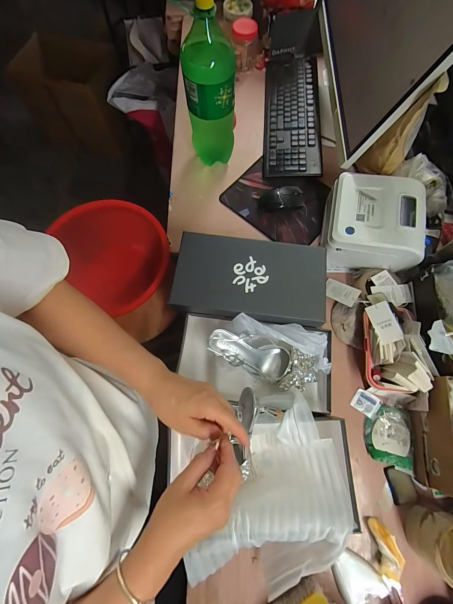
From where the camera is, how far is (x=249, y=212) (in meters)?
0.693

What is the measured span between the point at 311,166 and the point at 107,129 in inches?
45.25

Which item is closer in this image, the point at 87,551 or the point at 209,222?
the point at 87,551

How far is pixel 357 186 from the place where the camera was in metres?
0.564

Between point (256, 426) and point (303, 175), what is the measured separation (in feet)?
1.959

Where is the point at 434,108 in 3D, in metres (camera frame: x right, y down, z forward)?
(0.500, -0.465, 0.630)

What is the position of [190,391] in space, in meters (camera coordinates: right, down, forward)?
(-0.045, 0.113, 0.360)

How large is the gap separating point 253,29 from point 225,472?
1.051 meters

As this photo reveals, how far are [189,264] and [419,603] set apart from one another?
0.683m

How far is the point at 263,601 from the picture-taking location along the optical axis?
46.6cm

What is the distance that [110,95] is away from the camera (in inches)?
43.27

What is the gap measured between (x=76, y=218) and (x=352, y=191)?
25.65 inches

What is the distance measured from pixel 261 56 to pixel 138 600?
1200 millimetres

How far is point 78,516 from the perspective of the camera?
25.9cm

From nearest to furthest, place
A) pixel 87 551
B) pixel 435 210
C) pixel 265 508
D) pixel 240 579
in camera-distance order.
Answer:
pixel 87 551 → pixel 265 508 → pixel 240 579 → pixel 435 210

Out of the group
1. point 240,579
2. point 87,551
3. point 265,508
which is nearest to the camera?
point 87,551

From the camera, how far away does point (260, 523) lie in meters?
0.425

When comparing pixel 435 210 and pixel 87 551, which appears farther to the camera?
pixel 435 210

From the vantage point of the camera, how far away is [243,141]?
78.9cm

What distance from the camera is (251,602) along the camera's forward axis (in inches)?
18.44

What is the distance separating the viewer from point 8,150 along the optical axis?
5.349ft

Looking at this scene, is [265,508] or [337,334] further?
[337,334]

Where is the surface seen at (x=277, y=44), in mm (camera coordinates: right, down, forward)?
(159, -799, 832)
